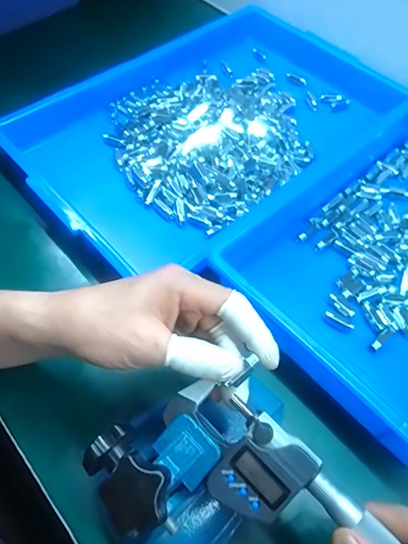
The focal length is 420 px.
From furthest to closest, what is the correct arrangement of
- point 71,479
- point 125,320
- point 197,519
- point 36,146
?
point 36,146
point 71,479
point 197,519
point 125,320

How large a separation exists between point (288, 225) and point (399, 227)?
0.119m

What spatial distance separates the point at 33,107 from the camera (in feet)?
1.577

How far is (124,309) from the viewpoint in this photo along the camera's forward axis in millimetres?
263

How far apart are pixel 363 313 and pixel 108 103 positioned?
39.4cm

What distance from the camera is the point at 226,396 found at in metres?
0.269

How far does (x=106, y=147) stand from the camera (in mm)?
503

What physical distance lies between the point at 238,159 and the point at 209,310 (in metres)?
0.243

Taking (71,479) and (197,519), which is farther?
(71,479)

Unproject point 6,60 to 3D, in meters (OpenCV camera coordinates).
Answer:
(-0.327, -0.350, 0.701)

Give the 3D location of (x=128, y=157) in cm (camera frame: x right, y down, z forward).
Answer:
(-8.7, -13.2, 48.9)

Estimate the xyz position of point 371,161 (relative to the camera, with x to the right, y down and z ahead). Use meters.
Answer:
(0.194, -0.128, 0.489)

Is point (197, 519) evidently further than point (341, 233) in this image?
No

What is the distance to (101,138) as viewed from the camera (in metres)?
0.507

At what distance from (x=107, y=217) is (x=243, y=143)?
176 mm

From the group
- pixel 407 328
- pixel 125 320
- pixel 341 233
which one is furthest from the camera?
pixel 341 233

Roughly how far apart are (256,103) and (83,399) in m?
0.405

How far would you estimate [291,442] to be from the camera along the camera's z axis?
0.247 m

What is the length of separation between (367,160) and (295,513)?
0.368 m

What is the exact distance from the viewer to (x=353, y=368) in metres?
0.360

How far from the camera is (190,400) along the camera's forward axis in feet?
0.897

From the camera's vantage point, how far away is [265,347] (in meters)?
0.273

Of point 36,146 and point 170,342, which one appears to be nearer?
point 170,342
